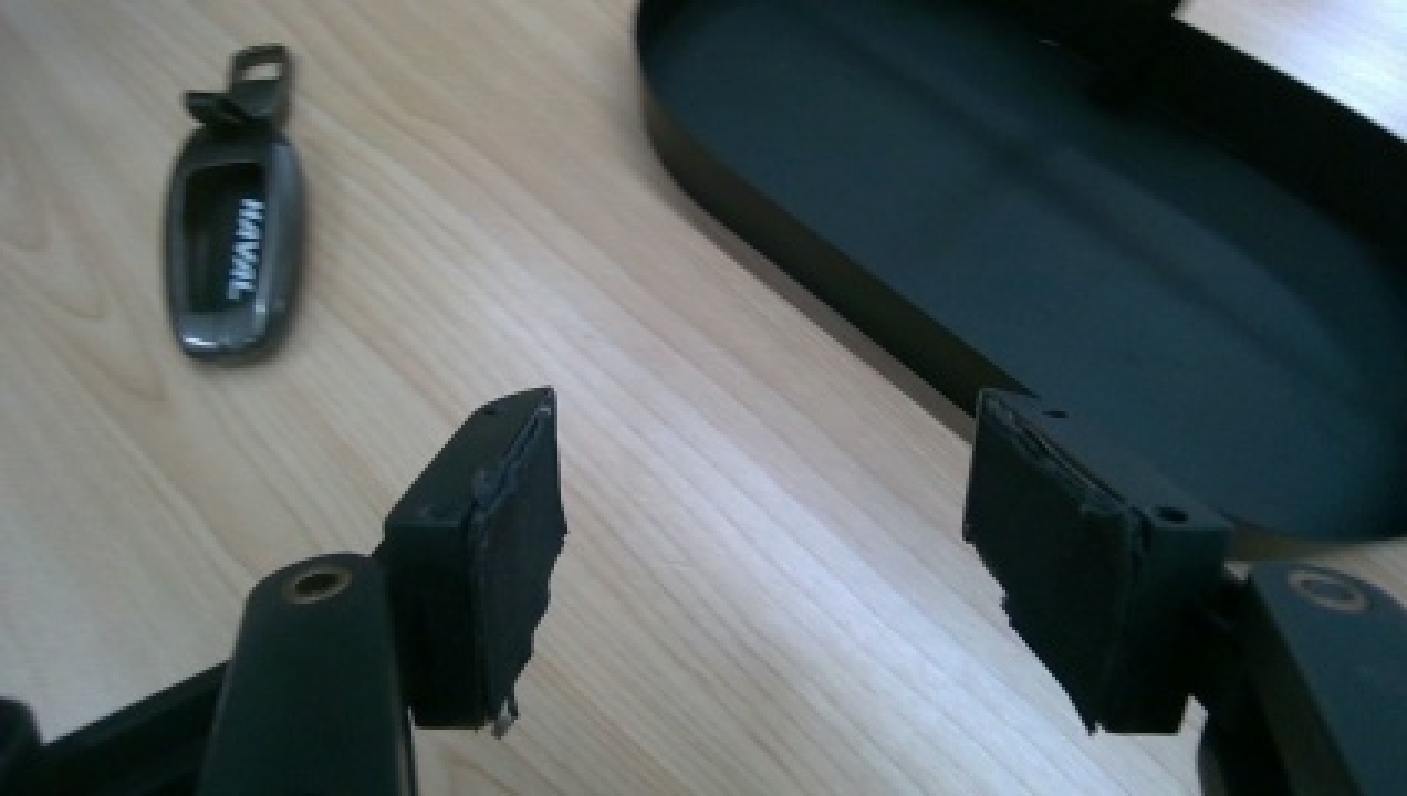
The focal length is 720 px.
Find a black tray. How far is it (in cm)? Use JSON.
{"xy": [1086, 210], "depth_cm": 24.8}
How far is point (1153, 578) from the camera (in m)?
0.067
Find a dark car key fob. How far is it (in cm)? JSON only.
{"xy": [237, 184], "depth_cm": 23.0}
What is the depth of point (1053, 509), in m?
0.080
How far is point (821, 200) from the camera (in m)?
0.250
